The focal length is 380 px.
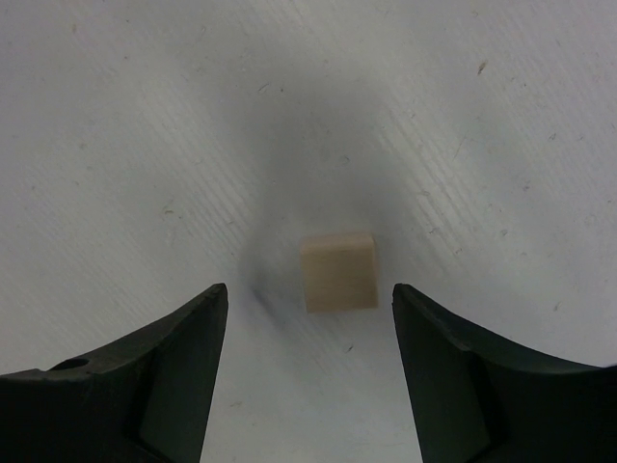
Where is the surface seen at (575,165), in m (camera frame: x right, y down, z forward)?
(0.102, -0.029, 0.148)

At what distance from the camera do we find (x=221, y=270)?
0.17m

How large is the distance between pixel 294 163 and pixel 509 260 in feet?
0.33

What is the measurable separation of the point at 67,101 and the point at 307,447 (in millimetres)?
194

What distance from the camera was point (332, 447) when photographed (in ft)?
0.63

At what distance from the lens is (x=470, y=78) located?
5.59 inches

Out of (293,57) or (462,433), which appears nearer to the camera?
(462,433)

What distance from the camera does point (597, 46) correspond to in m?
0.14

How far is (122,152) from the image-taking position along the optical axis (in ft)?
0.52

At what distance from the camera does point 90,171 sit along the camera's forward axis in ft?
0.53

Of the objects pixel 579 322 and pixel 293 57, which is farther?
pixel 579 322

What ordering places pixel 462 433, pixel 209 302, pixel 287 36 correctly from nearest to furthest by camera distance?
pixel 462 433 → pixel 209 302 → pixel 287 36

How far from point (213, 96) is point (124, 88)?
3.6 centimetres

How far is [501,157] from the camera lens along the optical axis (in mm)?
149

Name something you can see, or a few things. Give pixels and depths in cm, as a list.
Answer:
- tan block (337,271): 15.5 cm

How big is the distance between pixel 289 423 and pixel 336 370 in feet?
0.13

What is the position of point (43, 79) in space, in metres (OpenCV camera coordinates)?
(-0.110, -0.064, 0.151)

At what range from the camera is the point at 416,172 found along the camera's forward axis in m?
0.15
